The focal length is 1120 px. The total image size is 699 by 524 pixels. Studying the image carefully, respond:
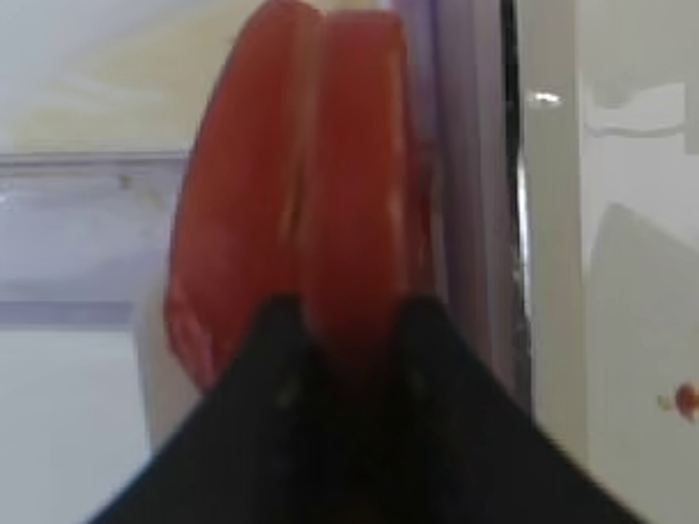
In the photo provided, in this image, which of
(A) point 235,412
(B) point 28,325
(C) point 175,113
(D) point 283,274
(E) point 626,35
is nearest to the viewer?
(A) point 235,412

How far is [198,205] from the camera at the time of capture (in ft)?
0.482

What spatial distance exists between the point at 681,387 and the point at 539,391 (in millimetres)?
24

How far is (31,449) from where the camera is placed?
0.774 feet

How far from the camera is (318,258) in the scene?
10.9 centimetres

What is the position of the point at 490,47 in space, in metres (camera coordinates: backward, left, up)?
(-0.181, -0.023, 0.035)

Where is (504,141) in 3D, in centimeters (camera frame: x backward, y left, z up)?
(-18.0, -2.5, 1.9)

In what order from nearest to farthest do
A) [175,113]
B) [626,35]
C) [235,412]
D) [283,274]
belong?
[235,412] → [283,274] → [626,35] → [175,113]

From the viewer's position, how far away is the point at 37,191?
0.691 feet

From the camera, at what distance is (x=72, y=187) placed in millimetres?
209

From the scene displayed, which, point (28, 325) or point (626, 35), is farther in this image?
point (28, 325)

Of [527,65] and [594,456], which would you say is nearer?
[527,65]

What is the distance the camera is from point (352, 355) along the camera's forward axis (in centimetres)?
10.9

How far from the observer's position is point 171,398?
0.528 feet

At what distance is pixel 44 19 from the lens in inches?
7.71

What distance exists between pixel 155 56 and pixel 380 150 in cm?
9.7

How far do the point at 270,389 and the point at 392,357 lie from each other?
0.59 inches

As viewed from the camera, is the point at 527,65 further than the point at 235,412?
Yes

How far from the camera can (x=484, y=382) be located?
0.321ft

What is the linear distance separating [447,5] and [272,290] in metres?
0.065

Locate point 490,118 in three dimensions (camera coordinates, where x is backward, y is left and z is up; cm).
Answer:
(-18.0, -2.3, 2.3)
